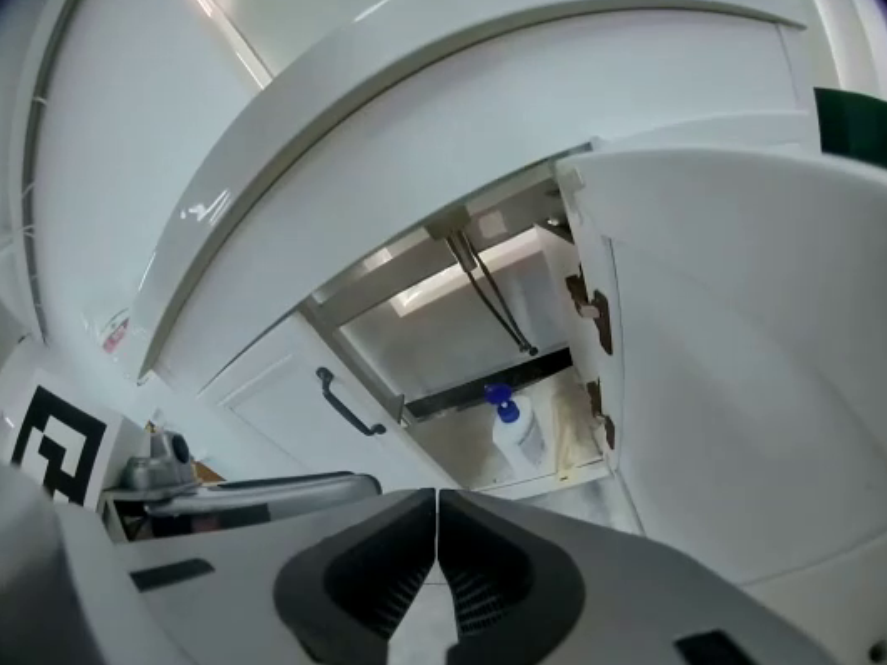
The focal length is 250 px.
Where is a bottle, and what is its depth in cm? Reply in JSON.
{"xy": [516, 433], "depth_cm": 35.4}
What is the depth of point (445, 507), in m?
0.096
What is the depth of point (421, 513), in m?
0.096
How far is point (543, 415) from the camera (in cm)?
49.7
